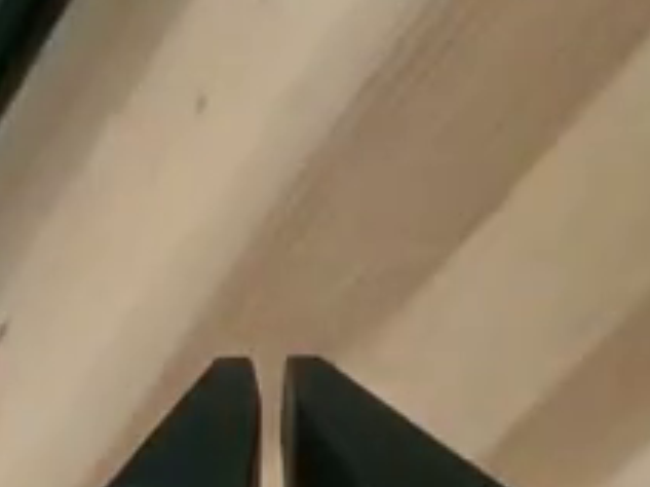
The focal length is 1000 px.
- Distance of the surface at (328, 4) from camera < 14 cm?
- No.
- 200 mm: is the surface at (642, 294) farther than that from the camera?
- No.
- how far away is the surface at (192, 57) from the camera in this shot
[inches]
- 8.1 in.
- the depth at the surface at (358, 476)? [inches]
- 3.0 in.
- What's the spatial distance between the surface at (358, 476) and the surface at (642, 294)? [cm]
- 10.7 cm.
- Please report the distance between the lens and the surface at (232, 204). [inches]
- 8.0 in.
